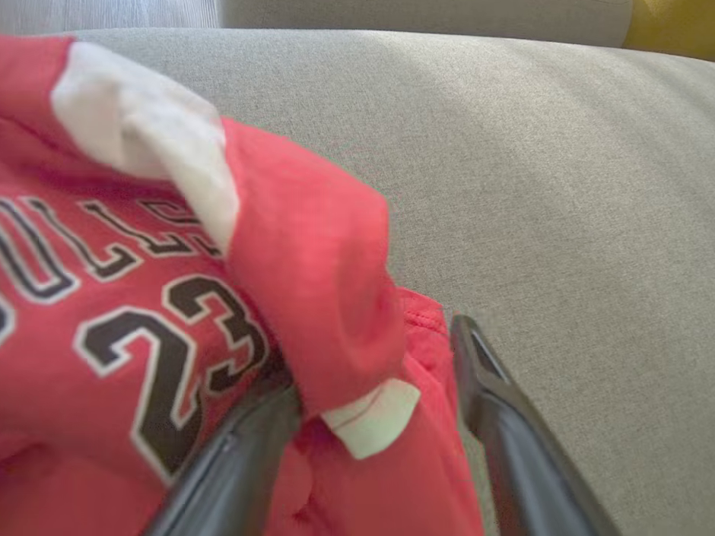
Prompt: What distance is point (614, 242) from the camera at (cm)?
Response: Roughly 27.1 centimeters from the viewpoint.

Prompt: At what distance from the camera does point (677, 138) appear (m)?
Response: It's about 0.348 meters away.

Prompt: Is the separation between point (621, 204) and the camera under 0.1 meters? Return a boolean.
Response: False

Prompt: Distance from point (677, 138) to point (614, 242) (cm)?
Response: Around 18.0 centimeters, point to point.

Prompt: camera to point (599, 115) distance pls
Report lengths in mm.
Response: About 333 millimeters.

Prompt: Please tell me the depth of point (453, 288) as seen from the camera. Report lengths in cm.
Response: Somewhere near 22.7 centimeters.

